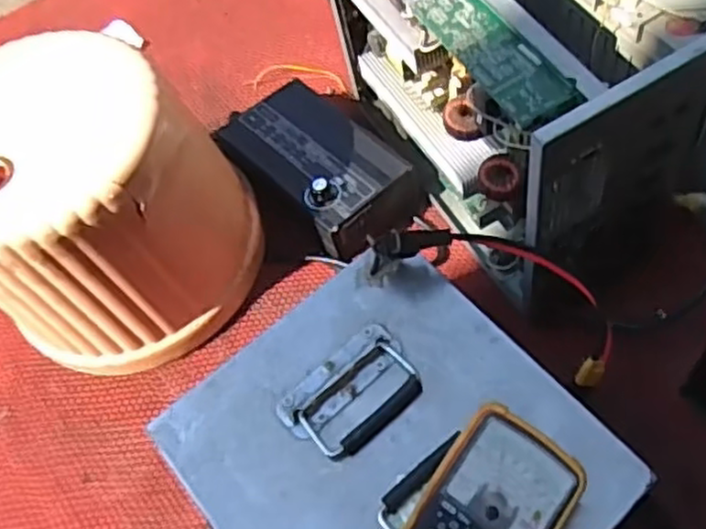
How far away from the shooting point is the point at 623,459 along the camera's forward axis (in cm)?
53.9

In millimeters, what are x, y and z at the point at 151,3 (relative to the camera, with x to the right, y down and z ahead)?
(-301, -402, 1133)

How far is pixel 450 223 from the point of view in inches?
34.04

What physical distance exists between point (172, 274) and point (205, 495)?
9.91 inches

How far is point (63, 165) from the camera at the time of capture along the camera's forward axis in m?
0.670

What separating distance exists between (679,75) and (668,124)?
62mm

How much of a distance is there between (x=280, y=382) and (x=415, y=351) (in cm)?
11.4

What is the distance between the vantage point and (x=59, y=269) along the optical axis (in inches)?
27.09

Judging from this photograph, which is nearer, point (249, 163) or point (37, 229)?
point (37, 229)

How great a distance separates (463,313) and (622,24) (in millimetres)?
369

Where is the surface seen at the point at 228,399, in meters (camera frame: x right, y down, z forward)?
(-0.097, 0.109, 0.622)

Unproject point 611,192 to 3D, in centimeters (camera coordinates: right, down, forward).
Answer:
(23.7, -6.5, 62.7)

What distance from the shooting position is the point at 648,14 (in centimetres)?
69.9

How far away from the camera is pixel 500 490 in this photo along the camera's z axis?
1.633 feet

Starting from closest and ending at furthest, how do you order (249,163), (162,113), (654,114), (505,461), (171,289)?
(505,461) < (654,114) < (162,113) < (171,289) < (249,163)

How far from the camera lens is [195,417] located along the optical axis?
2.023ft

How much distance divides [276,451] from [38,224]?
27.7 centimetres

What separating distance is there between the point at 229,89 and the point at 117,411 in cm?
45.4

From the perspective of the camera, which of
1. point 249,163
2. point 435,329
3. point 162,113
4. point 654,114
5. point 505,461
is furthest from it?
point 249,163

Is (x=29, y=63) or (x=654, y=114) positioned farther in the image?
(x=29, y=63)

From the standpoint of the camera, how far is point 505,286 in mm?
789

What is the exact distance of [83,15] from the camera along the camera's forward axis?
3.768 ft

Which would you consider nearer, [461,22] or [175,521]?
[461,22]
